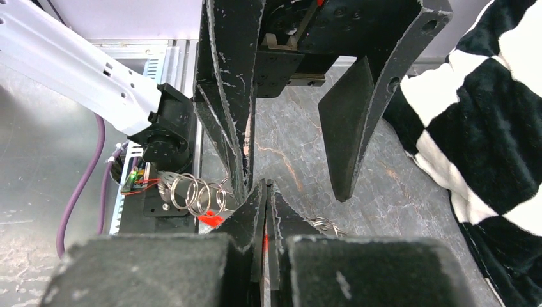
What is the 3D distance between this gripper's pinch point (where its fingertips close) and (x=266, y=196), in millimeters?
32

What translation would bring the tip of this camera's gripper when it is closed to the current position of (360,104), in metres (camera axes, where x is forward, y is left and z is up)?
(0.012, -0.055, 0.046)

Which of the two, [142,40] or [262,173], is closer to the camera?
[262,173]

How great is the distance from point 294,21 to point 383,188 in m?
0.397

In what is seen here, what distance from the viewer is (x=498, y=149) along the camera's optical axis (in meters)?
0.361

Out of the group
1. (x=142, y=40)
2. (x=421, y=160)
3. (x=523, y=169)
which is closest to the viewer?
(x=523, y=169)

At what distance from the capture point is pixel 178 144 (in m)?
0.370

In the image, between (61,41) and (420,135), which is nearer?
(61,41)

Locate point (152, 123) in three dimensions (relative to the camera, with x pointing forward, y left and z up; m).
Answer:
(0.330, 0.140, 0.037)

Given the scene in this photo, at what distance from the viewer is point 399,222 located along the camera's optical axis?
445 mm

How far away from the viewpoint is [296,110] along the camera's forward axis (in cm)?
54.6

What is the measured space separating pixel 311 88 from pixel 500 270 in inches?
17.05

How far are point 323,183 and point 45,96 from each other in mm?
547

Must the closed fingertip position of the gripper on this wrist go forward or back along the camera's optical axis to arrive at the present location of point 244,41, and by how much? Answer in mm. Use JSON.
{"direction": "back", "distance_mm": 37}

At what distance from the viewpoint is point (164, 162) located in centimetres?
40.1

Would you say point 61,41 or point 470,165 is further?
point 470,165

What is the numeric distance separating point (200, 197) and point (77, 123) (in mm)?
281

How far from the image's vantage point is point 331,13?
0.130 metres

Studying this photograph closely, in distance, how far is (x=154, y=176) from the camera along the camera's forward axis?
0.448 meters

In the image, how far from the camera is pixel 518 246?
1.258 feet

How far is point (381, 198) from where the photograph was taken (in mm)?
464

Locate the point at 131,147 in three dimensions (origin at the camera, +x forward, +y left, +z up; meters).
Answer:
(0.485, 0.244, 0.012)

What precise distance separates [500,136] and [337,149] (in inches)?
12.14

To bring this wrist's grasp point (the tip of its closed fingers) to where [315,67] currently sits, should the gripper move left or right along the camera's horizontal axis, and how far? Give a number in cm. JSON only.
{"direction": "right", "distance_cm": 3.3}

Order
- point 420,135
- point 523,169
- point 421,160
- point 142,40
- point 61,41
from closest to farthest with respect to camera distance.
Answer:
point 61,41
point 523,169
point 420,135
point 421,160
point 142,40

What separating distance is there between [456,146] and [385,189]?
12.7cm

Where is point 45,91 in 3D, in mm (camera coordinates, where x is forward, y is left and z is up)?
(530, 434, 121)
